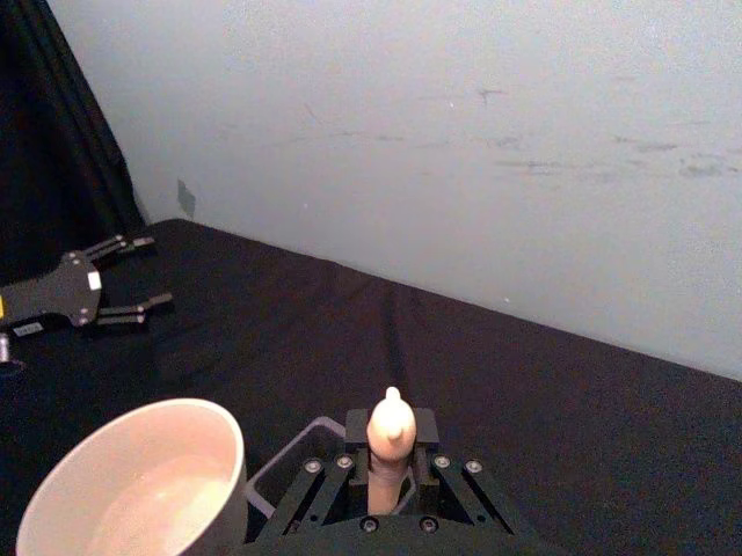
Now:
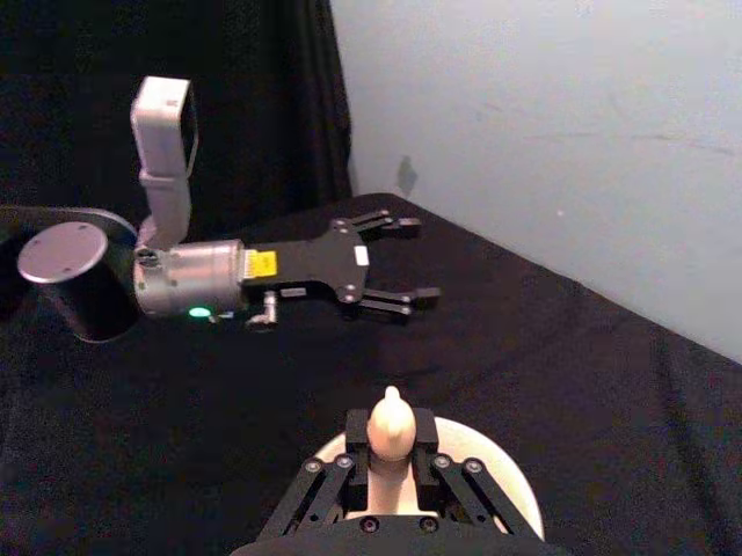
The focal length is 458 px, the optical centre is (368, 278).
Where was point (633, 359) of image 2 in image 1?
[370, 312]
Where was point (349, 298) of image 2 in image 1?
[83, 320]
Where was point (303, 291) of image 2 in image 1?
[38, 325]
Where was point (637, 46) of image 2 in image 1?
[309, 65]
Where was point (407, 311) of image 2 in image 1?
[141, 319]
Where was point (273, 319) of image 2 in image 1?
[5, 358]
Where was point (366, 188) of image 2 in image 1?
[157, 216]
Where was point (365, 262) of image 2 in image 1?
[98, 286]
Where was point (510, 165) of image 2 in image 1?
[260, 173]
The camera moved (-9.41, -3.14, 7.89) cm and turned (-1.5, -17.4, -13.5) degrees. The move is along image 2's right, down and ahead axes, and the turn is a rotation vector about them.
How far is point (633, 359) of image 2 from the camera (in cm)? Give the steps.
Match in image 1: (370, 312)
Lens distortion: small
Corrected for the turn = (370, 312) rotated by (1.5, 17.4, 13.5) degrees = (505, 318)
Shift in x = 505 − 633 = -128 px
Pixels from centre = 505 − 368 = 137 px
Depth = (focal length × move right − pixels from centre × move ahead) / shift = (458 × (-9.41) − 137 × 7.89) / (-128) = (-4309.78 − 1080.93) / (-128) = -5390.71 / (-128) = 42.1 cm
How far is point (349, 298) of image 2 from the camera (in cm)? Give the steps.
Match in image 1: (83, 320)
Lens distortion: small
Corrected for the turn = (83, 320) rotated by (1.5, 17.4, 13.5) degrees = (248, 259)
Shift in x = 248 − 349 = -101 px
Pixels from centre = 248 − 368 = -120 px
Depth = (focal length × move right − pixels from centre × move ahead) / shift = (458 × (-9.41) − (-120) × 7.89) / (-101) = (-4309.78 − (-946.8)) / (-101) = -3362.98 / (-101) = 33.3 cm
